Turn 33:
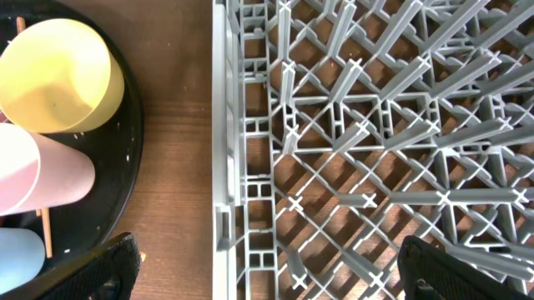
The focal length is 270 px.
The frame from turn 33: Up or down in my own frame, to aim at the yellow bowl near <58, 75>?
up
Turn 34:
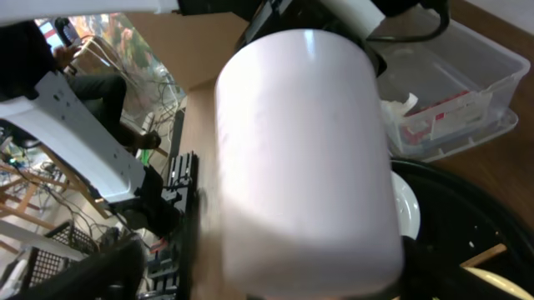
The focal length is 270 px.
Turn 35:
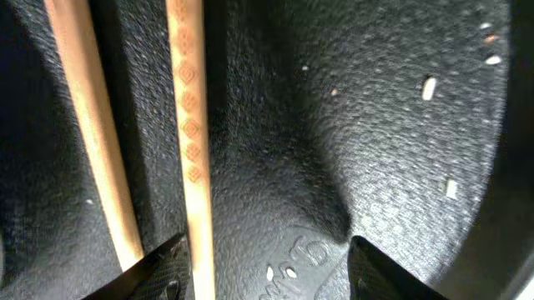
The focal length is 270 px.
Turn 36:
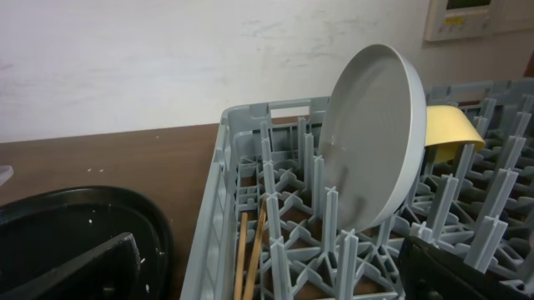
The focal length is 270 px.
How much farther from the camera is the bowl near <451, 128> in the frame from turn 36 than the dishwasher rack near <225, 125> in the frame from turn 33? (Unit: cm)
7.0 cm
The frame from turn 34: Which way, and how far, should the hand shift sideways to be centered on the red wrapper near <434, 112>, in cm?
23.8 cm to the right
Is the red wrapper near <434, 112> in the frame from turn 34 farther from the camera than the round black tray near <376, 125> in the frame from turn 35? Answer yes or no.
yes
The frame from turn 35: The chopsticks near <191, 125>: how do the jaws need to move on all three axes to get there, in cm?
2.0 cm to the left; 4.6 cm up; 0.1 cm back
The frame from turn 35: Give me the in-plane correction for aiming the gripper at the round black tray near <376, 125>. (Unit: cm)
3.3 cm to the right; 4.5 cm up
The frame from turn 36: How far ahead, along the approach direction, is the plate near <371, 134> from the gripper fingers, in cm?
approximately 18.8 cm
